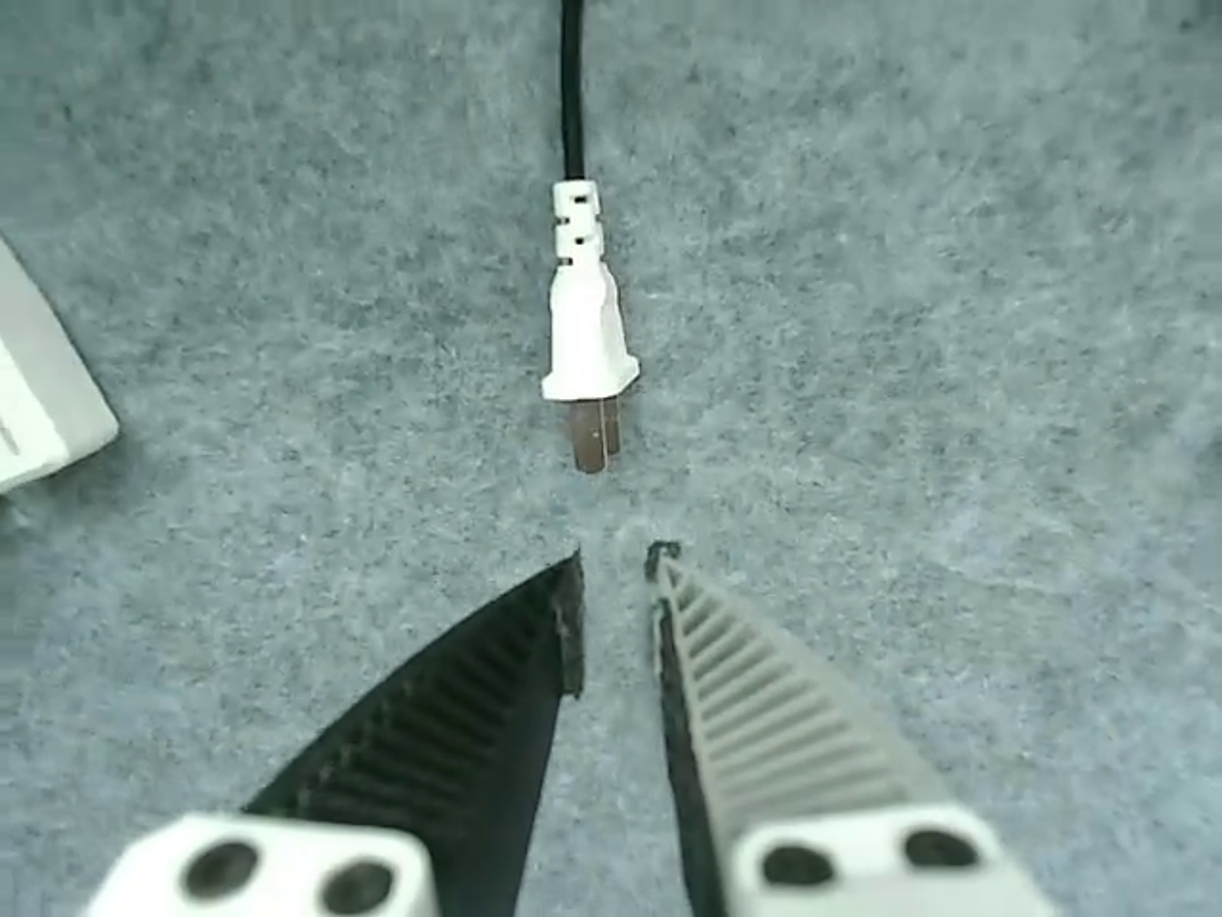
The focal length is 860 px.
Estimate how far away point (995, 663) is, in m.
0.198
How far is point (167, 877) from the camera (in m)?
0.070
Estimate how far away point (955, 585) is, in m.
0.190
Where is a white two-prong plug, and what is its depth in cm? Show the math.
Position in the image: (596, 367)
Edges: (590, 182), (590, 398)
Size in pixels = 398 - 182 = 216 px
Real size ≈ 3.9 cm
Distance from the camera = focal length * real size / size in pixels = 860 * 3.9 / 216 = 15.5 cm
